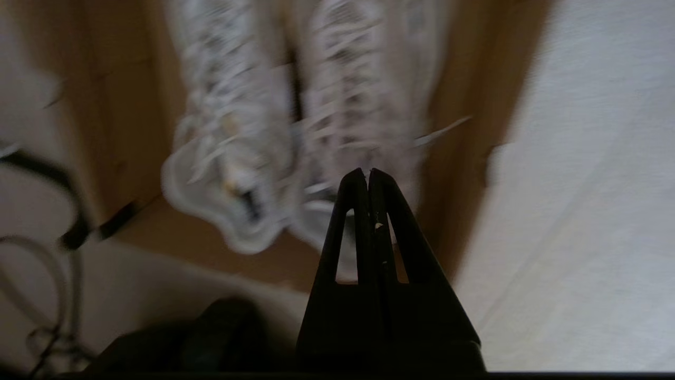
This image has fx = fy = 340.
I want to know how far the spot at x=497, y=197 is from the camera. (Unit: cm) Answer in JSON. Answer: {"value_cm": 35.1}
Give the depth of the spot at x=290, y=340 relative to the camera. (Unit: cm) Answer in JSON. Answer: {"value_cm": 55.7}
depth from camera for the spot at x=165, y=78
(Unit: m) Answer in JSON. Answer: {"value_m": 0.342}
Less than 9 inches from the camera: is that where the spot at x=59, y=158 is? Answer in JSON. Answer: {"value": false}
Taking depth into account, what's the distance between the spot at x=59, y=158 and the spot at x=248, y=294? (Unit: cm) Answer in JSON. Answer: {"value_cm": 33.6}
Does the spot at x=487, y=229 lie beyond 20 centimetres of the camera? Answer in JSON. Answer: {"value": true}
